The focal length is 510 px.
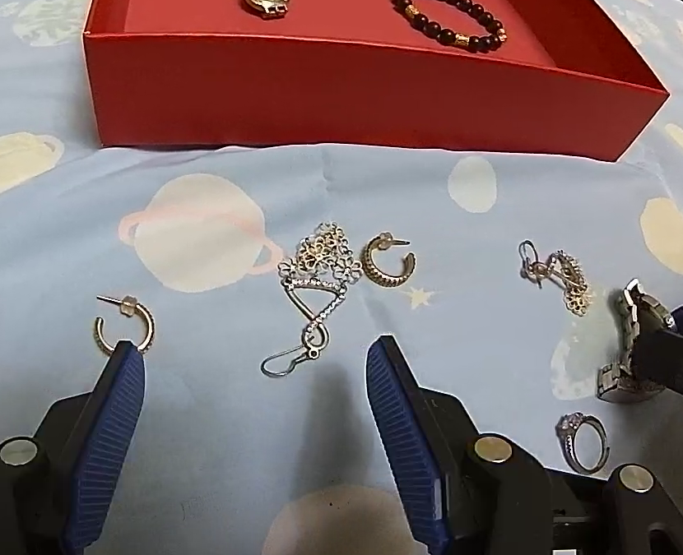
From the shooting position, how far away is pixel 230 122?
0.522 feet

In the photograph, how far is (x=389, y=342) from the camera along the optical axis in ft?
0.390

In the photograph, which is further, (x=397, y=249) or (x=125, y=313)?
(x=397, y=249)

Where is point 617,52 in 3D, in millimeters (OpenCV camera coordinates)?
(143, -106, 210)

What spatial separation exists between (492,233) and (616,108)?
0.083 m

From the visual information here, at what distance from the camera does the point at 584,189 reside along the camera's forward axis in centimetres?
21.1

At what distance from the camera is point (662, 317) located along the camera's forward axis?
170mm

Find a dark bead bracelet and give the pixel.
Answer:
[449, 16]

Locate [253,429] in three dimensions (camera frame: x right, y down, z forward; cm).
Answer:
(-2.2, 4.1, 13.0)

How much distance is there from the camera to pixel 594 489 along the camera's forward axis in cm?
8.0

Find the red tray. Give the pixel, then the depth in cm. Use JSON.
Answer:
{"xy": [338, 102], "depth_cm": 16.0}

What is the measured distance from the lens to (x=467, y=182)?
191mm

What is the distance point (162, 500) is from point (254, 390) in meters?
0.039

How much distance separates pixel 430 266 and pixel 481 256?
2.2 centimetres

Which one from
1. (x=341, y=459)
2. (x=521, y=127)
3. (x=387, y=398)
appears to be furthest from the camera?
(x=521, y=127)

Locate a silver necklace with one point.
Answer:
(318, 291)

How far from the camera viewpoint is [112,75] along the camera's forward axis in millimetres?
130

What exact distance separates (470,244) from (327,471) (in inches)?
3.65

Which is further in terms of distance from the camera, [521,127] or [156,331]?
[521,127]

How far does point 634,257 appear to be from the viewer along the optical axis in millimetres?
200
